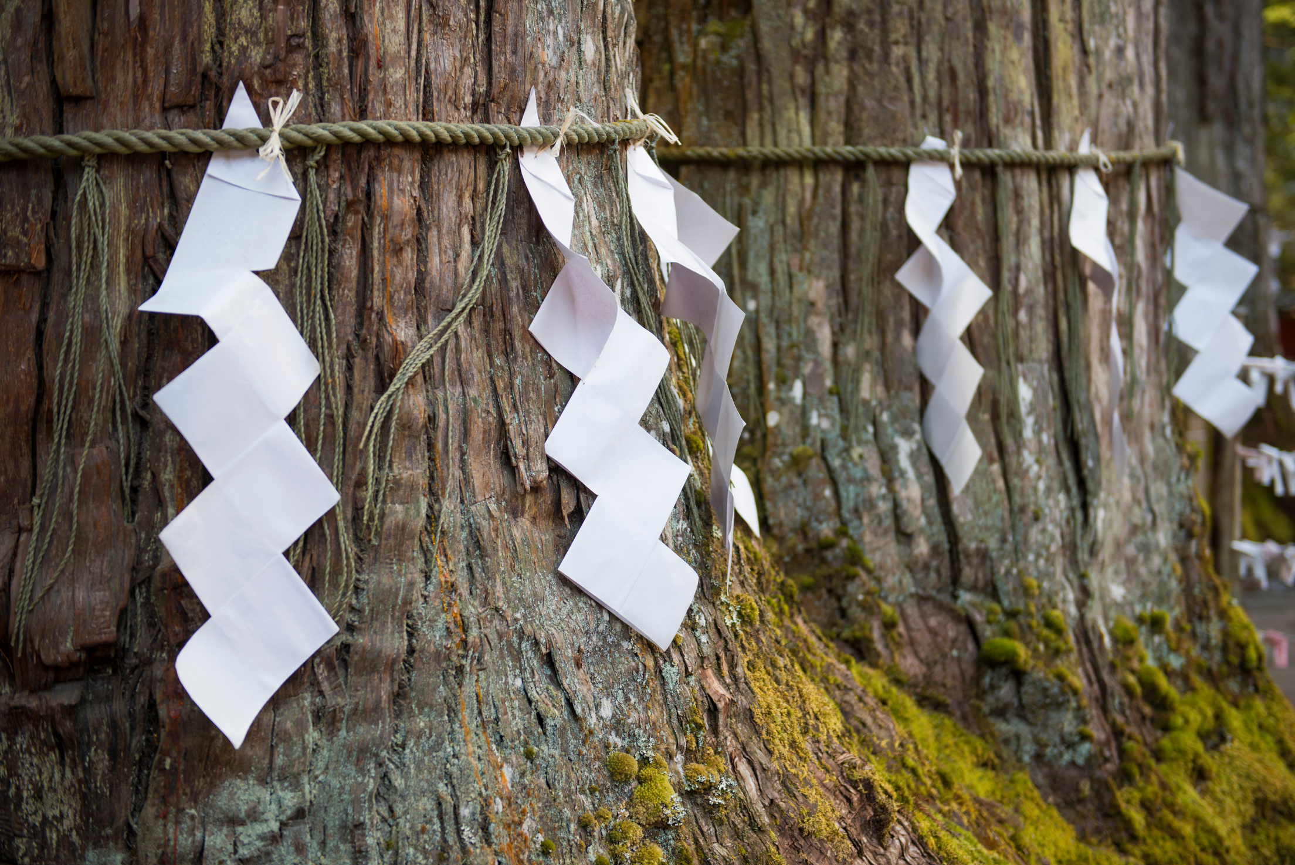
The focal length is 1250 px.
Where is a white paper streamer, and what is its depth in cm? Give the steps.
Location: (244, 441)
Opposite edges: (239, 88), (239, 746)
Size in the image = 746 - 88 = 658 px
Real size ≈ 40.0 cm
Distance = focal length * real size / size in the image = 1250 * 40.0 / 658 = 76.0 cm
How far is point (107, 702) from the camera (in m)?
0.776
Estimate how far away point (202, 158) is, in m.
0.775
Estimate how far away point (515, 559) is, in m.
0.815
